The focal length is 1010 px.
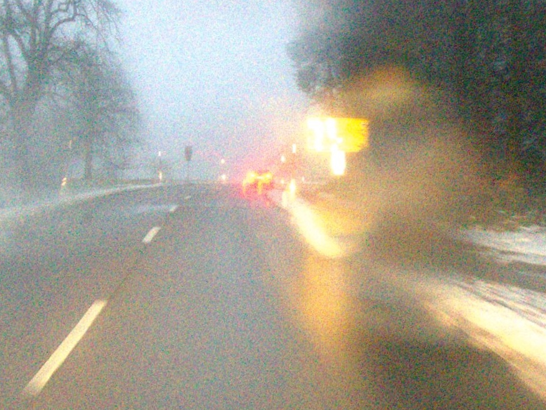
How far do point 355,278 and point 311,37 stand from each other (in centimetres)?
1269

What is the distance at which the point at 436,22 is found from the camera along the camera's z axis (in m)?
31.7

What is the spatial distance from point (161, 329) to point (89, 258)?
21.3 feet

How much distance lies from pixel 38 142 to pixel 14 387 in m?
40.3

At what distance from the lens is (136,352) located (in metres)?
8.12

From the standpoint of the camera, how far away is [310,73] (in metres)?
54.5

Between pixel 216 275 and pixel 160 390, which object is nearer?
pixel 160 390

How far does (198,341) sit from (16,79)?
4010 centimetres

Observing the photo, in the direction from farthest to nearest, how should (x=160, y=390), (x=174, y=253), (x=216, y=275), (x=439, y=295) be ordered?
(x=174, y=253), (x=216, y=275), (x=439, y=295), (x=160, y=390)

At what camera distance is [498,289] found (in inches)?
465

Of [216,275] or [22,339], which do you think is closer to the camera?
[22,339]

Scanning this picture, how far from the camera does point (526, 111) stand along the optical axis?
28474 millimetres

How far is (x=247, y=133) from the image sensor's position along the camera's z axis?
54.8 meters

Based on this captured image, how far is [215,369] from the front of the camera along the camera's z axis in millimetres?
7461

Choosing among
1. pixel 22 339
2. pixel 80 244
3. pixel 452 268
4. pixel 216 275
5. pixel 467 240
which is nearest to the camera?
pixel 22 339

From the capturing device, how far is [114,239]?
19.3 meters

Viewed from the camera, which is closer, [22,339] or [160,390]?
[160,390]

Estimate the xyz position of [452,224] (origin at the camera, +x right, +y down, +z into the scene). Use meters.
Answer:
(4.81, 0.48, 27.02)

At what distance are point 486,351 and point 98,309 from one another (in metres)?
3.98

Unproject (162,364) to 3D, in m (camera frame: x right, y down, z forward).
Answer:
(-0.84, 1.15, 7.66)

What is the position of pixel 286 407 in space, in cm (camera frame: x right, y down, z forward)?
(8, 122, 643)

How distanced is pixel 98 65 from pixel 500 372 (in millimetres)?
50341

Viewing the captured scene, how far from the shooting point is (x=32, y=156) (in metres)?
54.1
